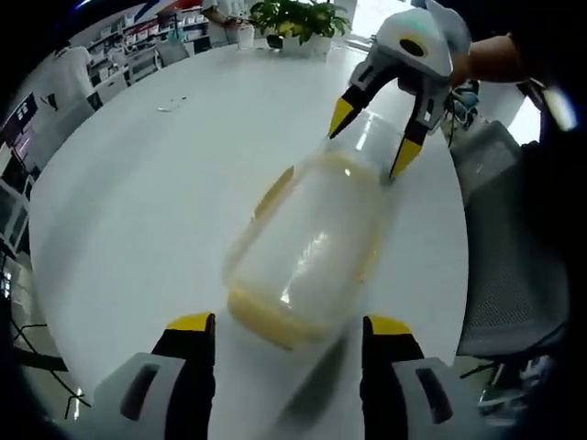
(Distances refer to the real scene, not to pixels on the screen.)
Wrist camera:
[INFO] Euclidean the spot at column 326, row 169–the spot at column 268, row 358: 20.8 cm.
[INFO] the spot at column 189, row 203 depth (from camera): 18.7 cm.
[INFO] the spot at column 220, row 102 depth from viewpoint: 30.2 cm.
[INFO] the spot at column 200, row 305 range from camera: 14.1 cm.
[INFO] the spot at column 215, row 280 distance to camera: 15.4 cm.
